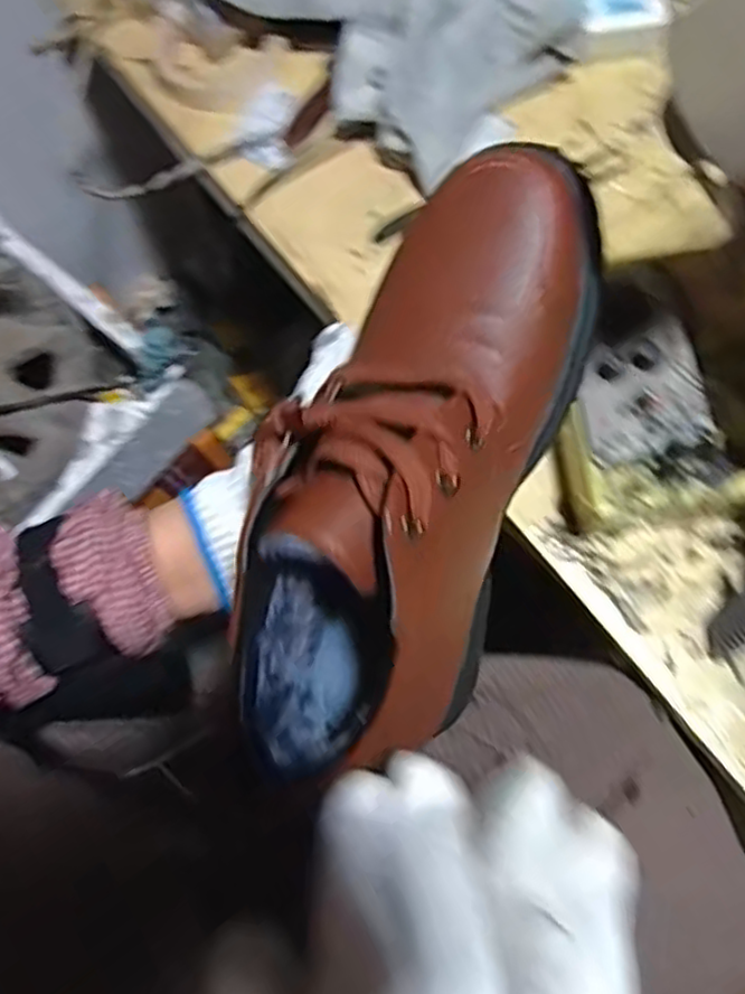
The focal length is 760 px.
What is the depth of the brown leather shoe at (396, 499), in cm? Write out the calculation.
Opposite edges: (512, 142), (287, 781)
Physical size across the line of sight ~ 27.7 cm
Size in the image = sqrt((512 - 287)**2 + (781 - 142)**2) = 677 px
Distance from the camera = focal length * physical size / size in the image = 760 * 27.7 / 677 = 31.1 cm
